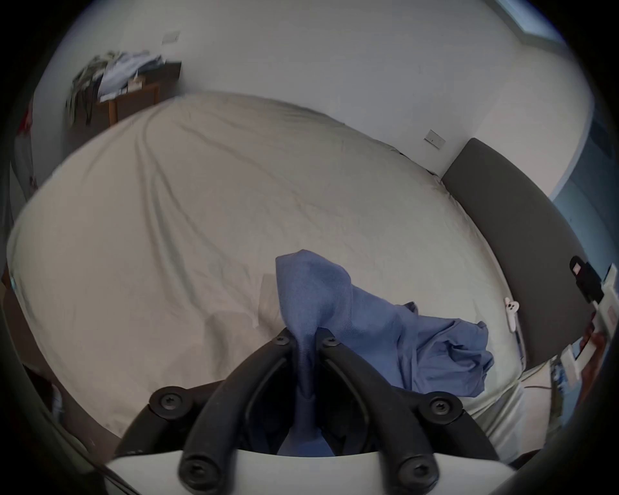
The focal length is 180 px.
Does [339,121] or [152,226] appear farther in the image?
[339,121]

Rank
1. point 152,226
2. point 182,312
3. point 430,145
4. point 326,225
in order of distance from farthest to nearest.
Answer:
point 430,145 > point 326,225 > point 152,226 > point 182,312

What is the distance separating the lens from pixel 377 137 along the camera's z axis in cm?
109.4

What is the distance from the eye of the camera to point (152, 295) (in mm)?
161

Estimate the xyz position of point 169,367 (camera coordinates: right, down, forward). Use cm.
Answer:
(-14.6, 12.5, 12.7)

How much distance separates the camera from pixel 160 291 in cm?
16.8

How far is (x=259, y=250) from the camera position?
0.251 metres

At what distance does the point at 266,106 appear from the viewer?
30.89 inches

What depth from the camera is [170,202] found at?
0.785 ft

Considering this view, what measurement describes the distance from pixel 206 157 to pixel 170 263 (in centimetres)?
27.9

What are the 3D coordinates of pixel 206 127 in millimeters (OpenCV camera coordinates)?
(-325, -382, 438)

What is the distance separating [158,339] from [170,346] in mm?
17

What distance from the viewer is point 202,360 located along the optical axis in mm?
147

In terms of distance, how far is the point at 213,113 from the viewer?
1.777 feet

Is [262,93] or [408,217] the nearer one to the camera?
[408,217]

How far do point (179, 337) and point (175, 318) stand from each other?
2.3cm

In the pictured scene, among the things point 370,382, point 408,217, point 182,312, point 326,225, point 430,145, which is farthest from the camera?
point 430,145

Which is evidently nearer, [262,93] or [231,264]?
[231,264]

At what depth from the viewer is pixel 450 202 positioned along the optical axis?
0.886 meters

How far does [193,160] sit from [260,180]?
170 mm

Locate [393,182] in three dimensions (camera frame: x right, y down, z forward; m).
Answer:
(0.314, -0.248, 0.621)

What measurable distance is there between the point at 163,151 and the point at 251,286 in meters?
0.407
